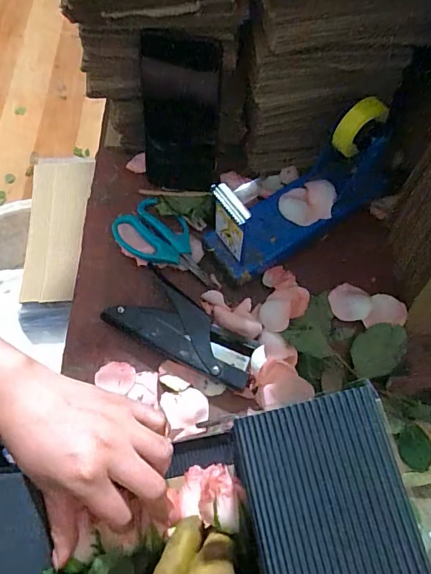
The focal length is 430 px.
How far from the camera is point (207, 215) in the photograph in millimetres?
464

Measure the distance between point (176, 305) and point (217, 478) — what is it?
0.179 m

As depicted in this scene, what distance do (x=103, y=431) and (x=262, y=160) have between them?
342 mm

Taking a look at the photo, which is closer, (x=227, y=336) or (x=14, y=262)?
(x=227, y=336)

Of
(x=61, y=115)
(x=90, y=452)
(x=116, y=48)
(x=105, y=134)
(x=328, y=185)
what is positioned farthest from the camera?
(x=61, y=115)

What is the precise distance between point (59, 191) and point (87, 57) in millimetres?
251

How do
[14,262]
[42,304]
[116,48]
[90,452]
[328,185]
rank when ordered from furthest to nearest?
[14,262] → [42,304] → [328,185] → [116,48] → [90,452]

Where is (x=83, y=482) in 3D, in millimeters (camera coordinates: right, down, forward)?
(-87, 129, 285)

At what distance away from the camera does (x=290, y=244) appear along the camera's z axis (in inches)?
17.54

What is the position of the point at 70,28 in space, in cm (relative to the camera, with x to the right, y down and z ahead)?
(-60.2, -107.6, 179.6)

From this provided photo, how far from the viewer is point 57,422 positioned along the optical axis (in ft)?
0.990

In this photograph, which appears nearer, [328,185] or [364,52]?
[364,52]

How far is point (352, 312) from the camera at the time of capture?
1.415 feet

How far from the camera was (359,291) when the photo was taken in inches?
17.40

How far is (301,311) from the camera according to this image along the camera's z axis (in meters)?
0.425

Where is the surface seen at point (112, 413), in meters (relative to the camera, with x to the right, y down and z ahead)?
(-0.076, 0.093, 0.318)

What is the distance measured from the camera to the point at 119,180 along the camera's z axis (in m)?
0.507

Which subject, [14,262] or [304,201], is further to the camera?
[14,262]

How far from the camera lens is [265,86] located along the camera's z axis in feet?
1.353

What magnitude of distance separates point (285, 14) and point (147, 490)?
14.87 inches

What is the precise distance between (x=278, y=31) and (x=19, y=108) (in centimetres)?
155.2

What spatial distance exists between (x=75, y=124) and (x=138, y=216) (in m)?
1.287

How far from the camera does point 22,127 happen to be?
1605 mm
